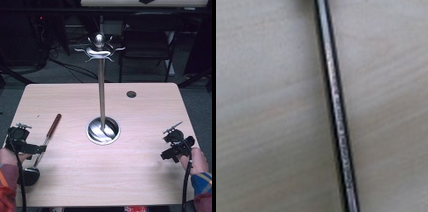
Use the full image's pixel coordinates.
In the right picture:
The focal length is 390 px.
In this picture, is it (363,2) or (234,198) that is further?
(363,2)

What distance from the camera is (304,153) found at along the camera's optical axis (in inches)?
6.23

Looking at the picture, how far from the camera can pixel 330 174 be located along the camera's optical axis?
157 mm

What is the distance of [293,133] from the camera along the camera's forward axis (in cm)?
15.9

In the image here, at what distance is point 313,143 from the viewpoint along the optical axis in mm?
159

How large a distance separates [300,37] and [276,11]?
0.60 inches

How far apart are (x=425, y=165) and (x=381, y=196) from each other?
22 millimetres

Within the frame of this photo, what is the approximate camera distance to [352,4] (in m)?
0.175

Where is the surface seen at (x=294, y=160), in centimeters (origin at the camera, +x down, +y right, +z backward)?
(2.2, -1.1, -15.7)

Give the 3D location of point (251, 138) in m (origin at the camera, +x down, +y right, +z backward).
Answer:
(0.013, -0.028, -0.157)

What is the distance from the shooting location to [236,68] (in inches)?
6.41

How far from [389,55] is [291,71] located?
0.043 m

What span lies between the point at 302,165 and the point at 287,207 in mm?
17

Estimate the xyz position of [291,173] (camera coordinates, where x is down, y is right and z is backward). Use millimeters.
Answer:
(27, -12, -156)

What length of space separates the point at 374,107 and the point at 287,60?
1.63 inches

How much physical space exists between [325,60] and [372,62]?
0.025 meters

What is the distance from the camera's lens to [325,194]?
155 millimetres

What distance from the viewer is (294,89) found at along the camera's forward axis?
0.536 feet

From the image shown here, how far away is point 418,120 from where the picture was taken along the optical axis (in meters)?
0.166
